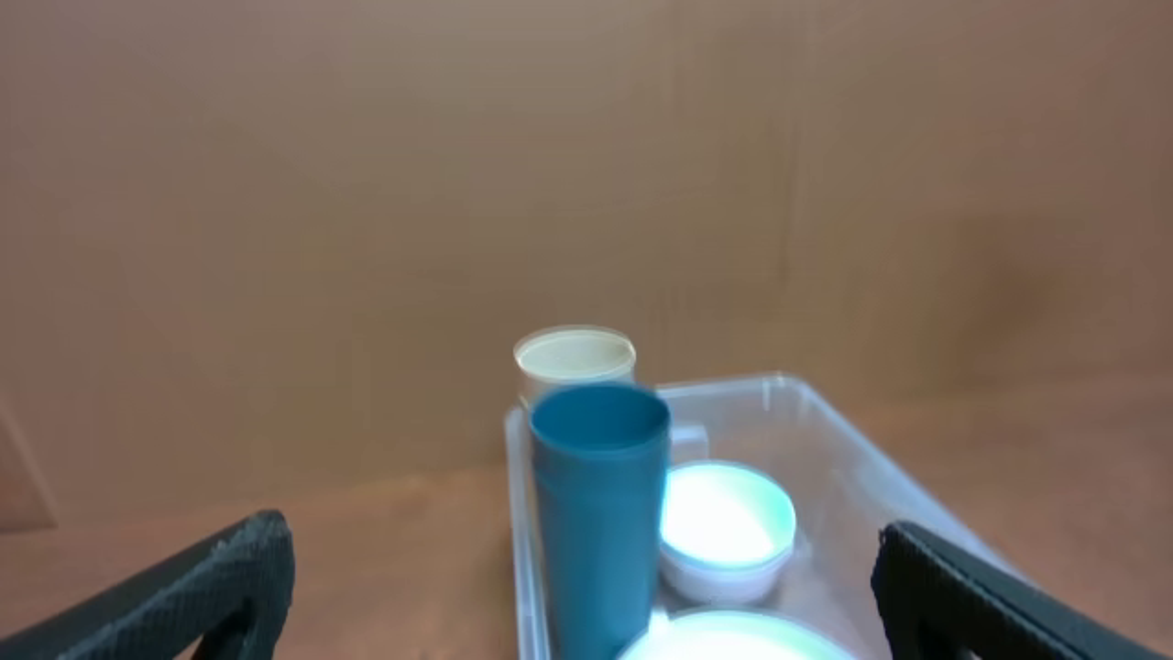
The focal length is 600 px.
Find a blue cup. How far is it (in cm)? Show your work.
Position in the image: (600, 422)
Edges: (539, 521), (658, 521)
Span in pixels = 658 − 539 = 119 px
Physical span ≈ 7.4 cm
Depth = focal length × physical span ÷ span in pixels = 600 × 7.4 ÷ 119 = 37.3 cm
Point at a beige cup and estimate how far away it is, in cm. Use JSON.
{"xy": [572, 354], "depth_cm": 48.5}
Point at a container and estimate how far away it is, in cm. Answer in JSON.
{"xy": [756, 420], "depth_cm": 56.3}
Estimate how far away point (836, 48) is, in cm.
61.0
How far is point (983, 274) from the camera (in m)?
0.754
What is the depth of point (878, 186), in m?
0.677
